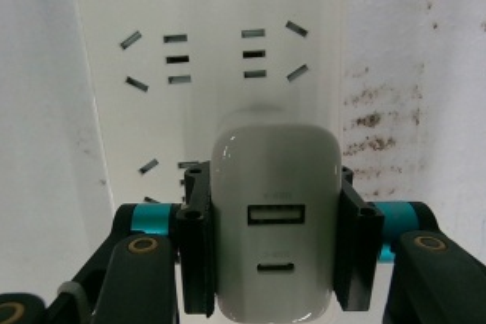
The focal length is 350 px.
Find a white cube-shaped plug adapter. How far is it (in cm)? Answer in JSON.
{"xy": [275, 161], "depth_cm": 8.6}
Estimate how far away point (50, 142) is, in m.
0.148
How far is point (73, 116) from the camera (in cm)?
14.5
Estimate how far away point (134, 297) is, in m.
0.060
